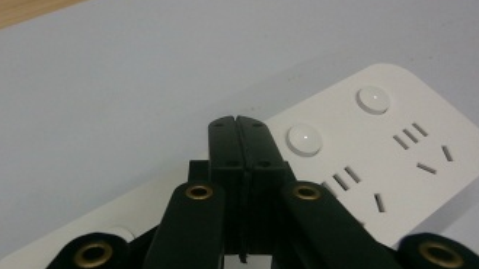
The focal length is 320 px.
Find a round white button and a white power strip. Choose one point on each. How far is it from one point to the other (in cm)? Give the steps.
Round white button: pixel (371, 96), depth ≈ 14.5 cm
White power strip: pixel (374, 140), depth ≈ 13.6 cm
Gap across the image ≈ 2.1 cm
Depth gap = 14.5 - 13.6 = 0.9 cm
Total distance = sqrt(gap across the image^2 + depth gap^2) = sqrt(2.1^2 + 0.9^2) = 2.3 cm
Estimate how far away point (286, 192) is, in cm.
7.4
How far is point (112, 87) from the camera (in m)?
0.184
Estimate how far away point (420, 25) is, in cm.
22.5
